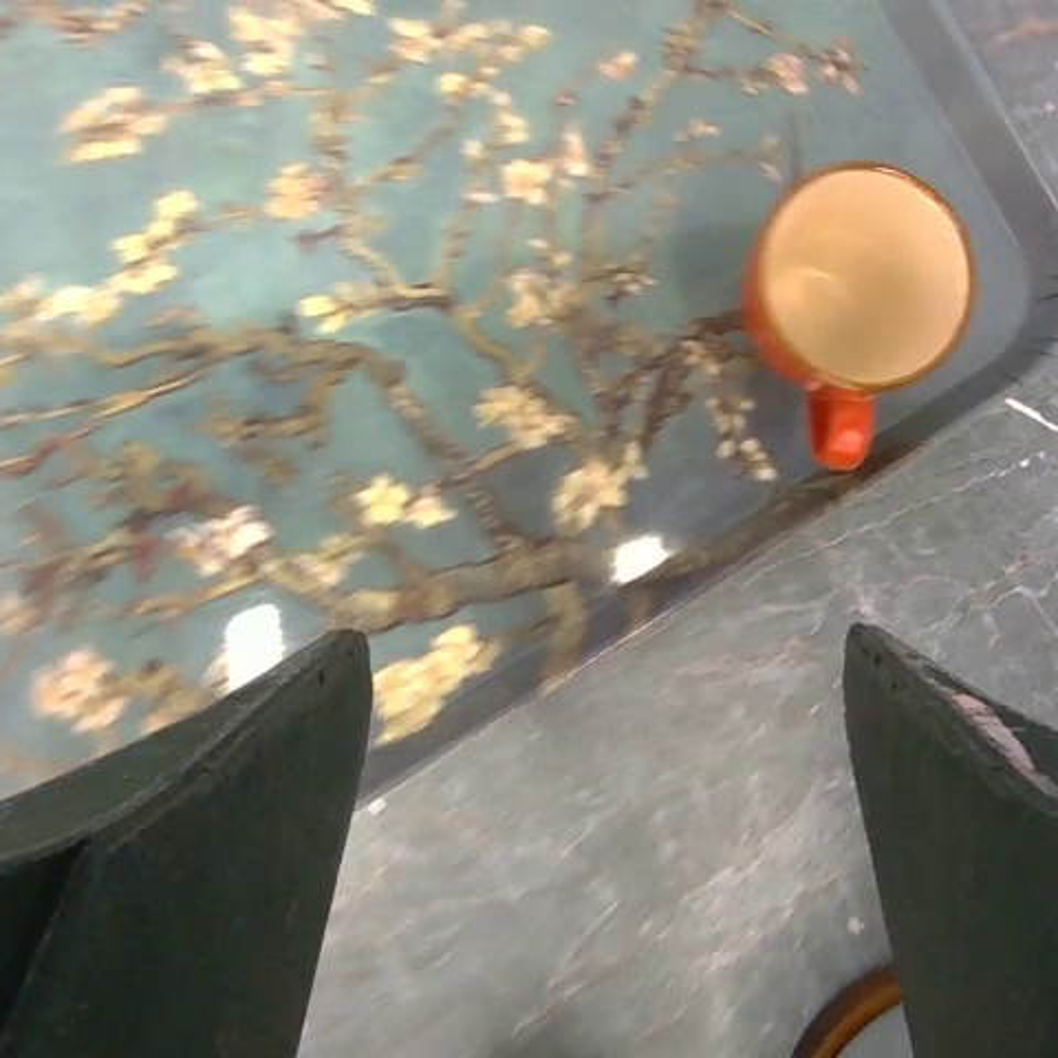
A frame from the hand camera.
How wide is the orange-rimmed cup from the gripper's point of view?
about 61 millimetres
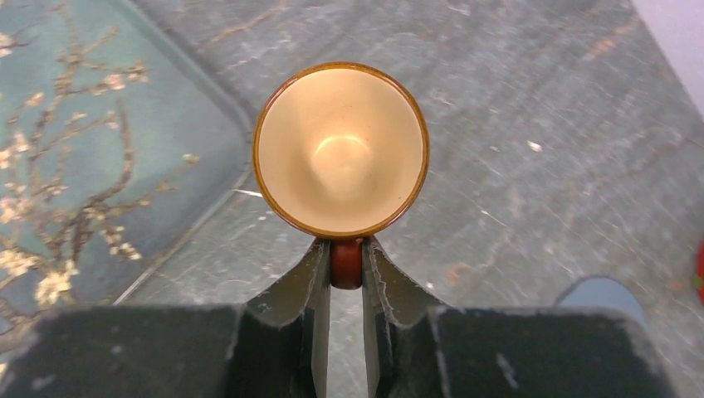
How wide is the cup from the gripper's point of view?
about 62 millimetres
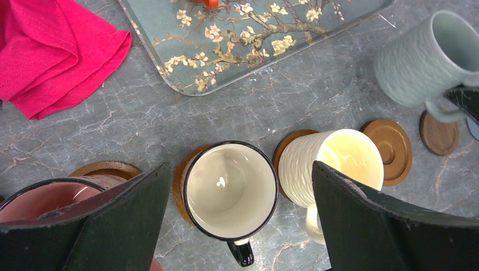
How wide is the black-rimmed white cup at [228, 177] from the gripper's point of view?
about 89 millimetres
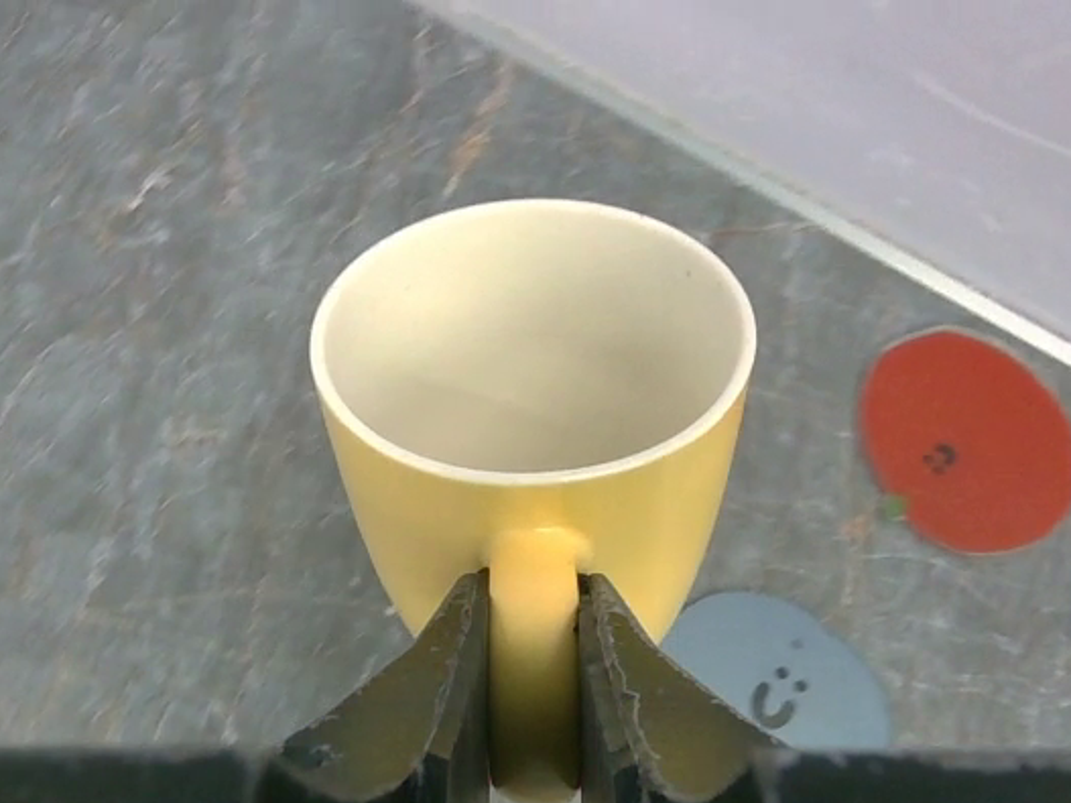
How wide is the orange coaster at [964, 421] from the gripper's point of view?
about 85 millimetres
